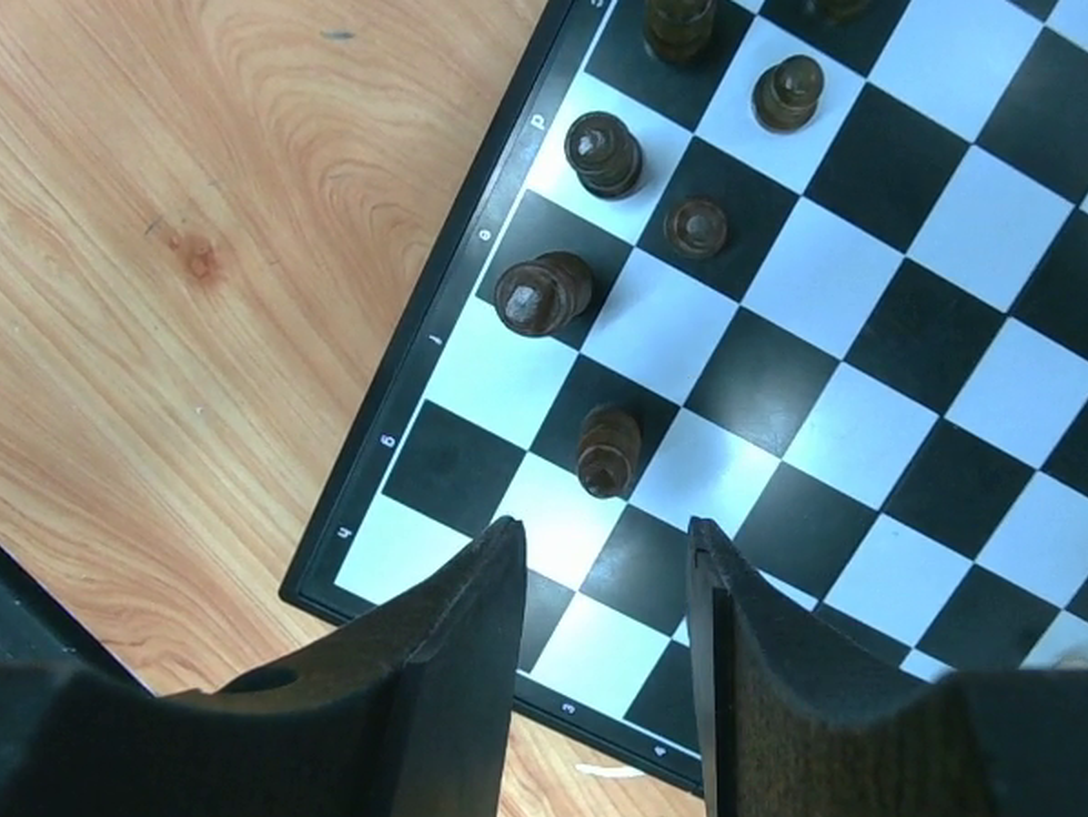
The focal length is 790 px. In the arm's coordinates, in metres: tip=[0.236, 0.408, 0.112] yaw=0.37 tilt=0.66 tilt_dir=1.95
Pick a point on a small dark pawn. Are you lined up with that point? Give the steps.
Small dark pawn: pixel (790, 86)
Where the gripper would land if lowered straight down: (613, 484)
Error right in the image ≈ 0.038 m
Error up in the image ≈ 0.088 m
Image right, in the arm's axes = (cos(yaw), sin(yaw)) = (cos(0.37), sin(0.37)) = (0.932, 0.362)
Image up, in the arm's axes = (-sin(yaw), cos(yaw)) = (-0.362, 0.932)
Move = error right × image right + error up × image up = 0.038 × (0.932, 0.362) + 0.088 × (-0.362, 0.932) = (0.004, 0.096) m
Goal = tip + move = (0.236, 0.408) + (0.004, 0.096) = (0.240, 0.504) m
Length of the move = √(0.004² + 0.096²) = 0.096 m
Lined up (within 0.02 m)? 0.096 ≥ 0.02, so no
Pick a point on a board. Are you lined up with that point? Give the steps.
Board: pixel (1079, 186)
Where the gripper would land if lowered straight down: (613, 484)
Error right in the image ≈ 0.118 m
Error up in the image ≈ 0.070 m
Image right, in the arm's axes = (cos(yaw), sin(yaw)) = (cos(0.37), sin(0.37)) = (0.932, 0.362)
Image up, in the arm's axes = (-sin(yaw), cos(yaw)) = (-0.362, 0.932)
Move = error right × image right + error up × image up = 0.118 × (0.932, 0.362) + 0.070 × (-0.362, 0.932) = (0.085, 0.108) m
Goal = tip + move = (0.236, 0.408) + (0.085, 0.108) = (0.321, 0.516) m
Length of the move = √(0.085² + 0.108²) = 0.137 m
Lined up (within 0.02 m)? 0.137 ≥ 0.02, so no
